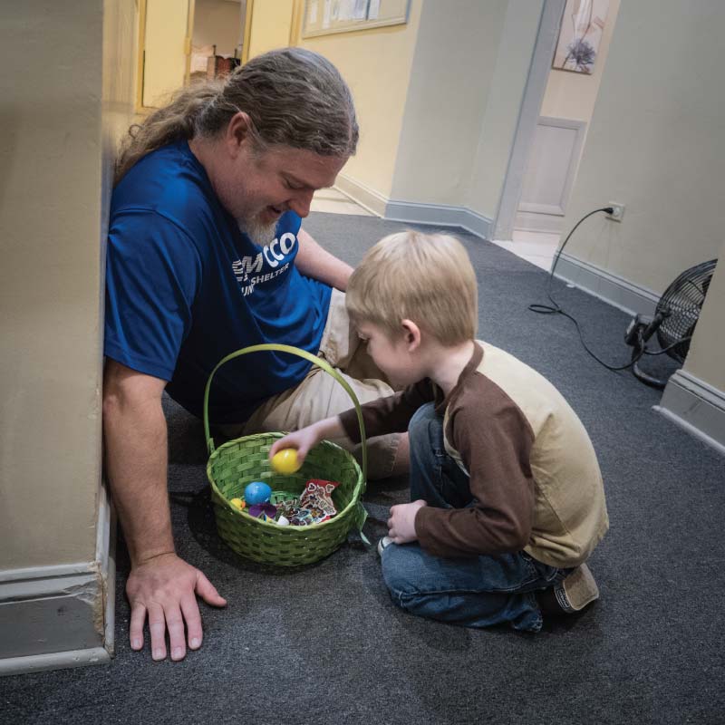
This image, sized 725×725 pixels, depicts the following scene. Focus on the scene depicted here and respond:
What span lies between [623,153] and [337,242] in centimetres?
139

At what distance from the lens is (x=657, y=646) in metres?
1.07

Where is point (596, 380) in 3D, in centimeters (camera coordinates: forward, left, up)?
(212, -76, -6)

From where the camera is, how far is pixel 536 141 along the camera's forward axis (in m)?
4.61

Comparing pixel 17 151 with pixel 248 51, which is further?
pixel 248 51

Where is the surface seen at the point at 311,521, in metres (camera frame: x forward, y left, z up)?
(1.15, 0.09, -0.28)

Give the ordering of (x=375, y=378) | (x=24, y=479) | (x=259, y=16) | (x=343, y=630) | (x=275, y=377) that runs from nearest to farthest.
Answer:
(x=24, y=479), (x=343, y=630), (x=275, y=377), (x=375, y=378), (x=259, y=16)

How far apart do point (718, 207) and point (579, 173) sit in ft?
2.83

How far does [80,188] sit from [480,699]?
834mm

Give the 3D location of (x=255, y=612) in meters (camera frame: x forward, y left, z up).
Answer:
(1.01, 0.17, -0.38)

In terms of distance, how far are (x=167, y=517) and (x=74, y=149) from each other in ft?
1.83

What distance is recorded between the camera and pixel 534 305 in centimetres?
279

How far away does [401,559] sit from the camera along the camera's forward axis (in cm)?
106

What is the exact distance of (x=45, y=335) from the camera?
2.35ft

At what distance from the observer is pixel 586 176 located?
321 centimetres

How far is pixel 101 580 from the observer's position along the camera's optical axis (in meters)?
0.85

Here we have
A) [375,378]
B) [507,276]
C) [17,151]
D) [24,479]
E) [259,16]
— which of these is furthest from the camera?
[259,16]

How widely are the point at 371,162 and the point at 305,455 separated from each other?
3744 mm

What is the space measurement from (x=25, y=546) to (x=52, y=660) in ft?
0.58

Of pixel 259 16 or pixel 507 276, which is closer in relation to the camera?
pixel 507 276

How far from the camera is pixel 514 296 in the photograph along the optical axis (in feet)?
9.46

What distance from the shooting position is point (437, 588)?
1.03 metres

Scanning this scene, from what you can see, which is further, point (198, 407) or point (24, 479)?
point (198, 407)
